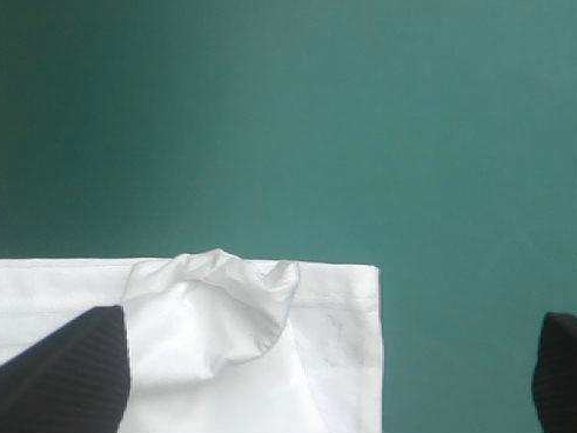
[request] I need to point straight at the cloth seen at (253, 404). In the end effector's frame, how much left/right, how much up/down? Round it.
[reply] 4 centimeters left; 11 centimeters down
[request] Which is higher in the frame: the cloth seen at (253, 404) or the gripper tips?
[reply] the gripper tips
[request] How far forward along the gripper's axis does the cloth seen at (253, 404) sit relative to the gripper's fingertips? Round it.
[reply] 12 centimeters
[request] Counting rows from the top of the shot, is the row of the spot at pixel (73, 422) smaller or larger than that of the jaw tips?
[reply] larger
